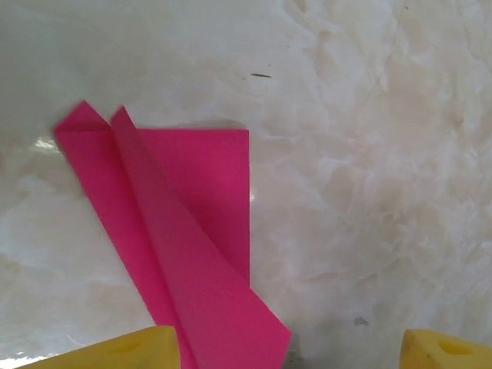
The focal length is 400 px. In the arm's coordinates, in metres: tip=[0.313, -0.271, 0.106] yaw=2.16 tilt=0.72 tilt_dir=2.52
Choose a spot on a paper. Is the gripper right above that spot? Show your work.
Paper: pixel (167, 191)
Going straight down, the gripper lands at: (154, 249)
Gap right in the picture ≈ 0.008 m
Gap up in the picture ≈ 0.022 m
Picture right, in the arm's axes = (cos(yaw), sin(yaw)) = (cos(2.16), sin(2.16)) = (-0.556, 0.831)
Picture up, in the arm's axes = (-sin(yaw), cos(yaw)) = (-0.831, -0.556)
Move = gap right * picture right + gap up * picture up = 0.008 * (-0.556, 0.831) + 0.022 * (-0.831, -0.556) = (-0.023, -0.006) m
Goal = tip + move = (0.313, -0.271) + (-0.023, -0.006) = (0.290, -0.277) m
Length of the move = sqrt((-0.023)^2 + (-0.006)^2) = 0.024 m
Lined up (within 0.02 m)? 0.024 >= 0.02, so no
